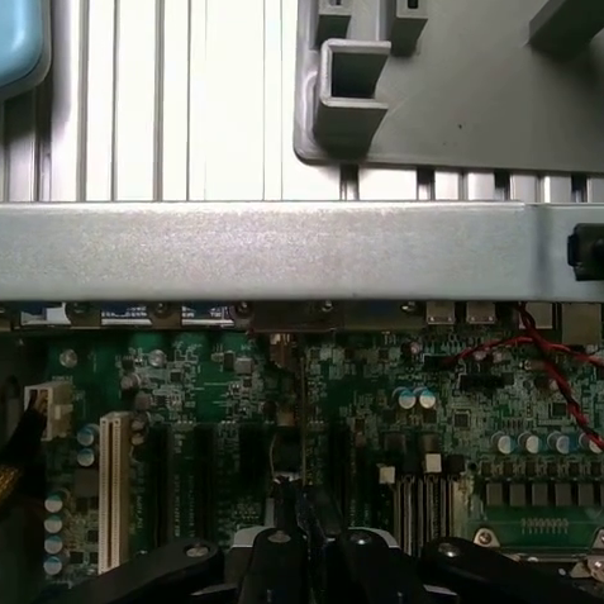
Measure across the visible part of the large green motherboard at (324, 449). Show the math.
True span ≈ 25.0 cm
Edge pixels: (47, 458), (586, 442)
Apparent span = √((586 − 47)² + (458 − 442)²) = 539 px
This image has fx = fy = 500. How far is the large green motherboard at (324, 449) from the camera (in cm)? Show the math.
Depth = focal length × true span ÷ apparent span = 500 × 25.0 ÷ 539 = 23.2 cm
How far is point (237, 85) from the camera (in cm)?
25.7
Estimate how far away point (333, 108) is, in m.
0.214
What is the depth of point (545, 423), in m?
0.230
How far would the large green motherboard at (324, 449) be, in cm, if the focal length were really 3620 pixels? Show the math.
Depth = focal length × true span ÷ apparent span = 3620 × 25.0 ÷ 539 = 167.9 cm
